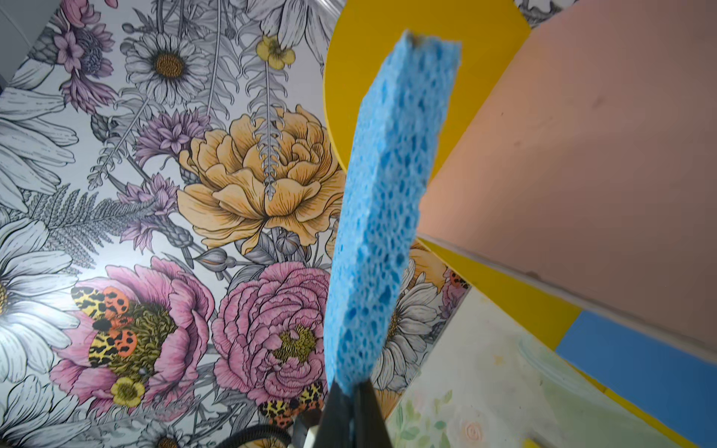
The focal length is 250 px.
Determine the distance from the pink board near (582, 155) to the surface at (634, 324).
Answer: 7.8 cm
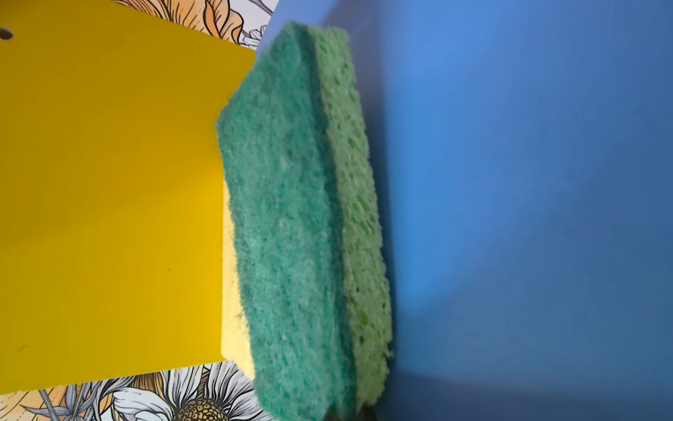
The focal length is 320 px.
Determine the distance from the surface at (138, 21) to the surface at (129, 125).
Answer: 6.3 cm
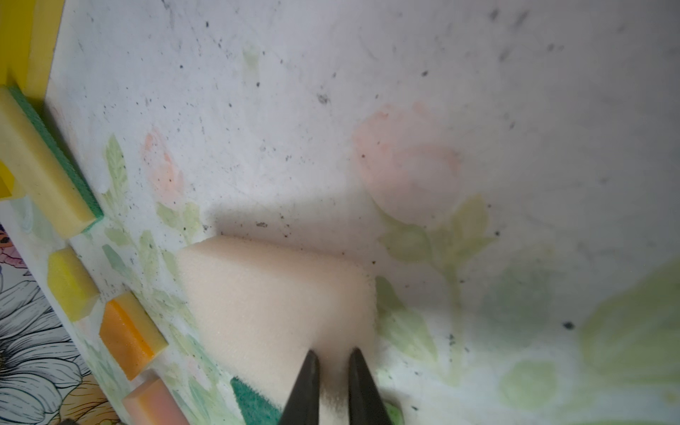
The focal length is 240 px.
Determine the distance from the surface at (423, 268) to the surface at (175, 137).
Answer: 15.4 cm
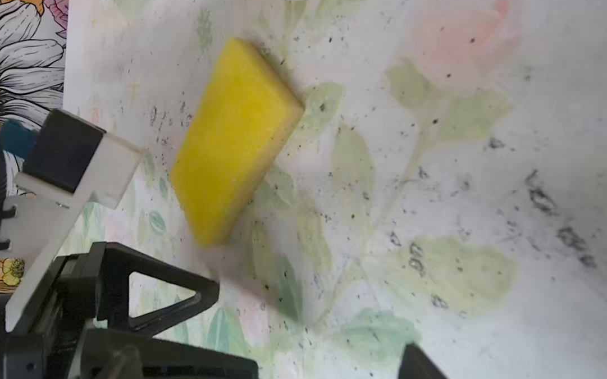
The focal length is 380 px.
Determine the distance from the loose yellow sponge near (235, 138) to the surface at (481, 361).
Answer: 15.9 cm
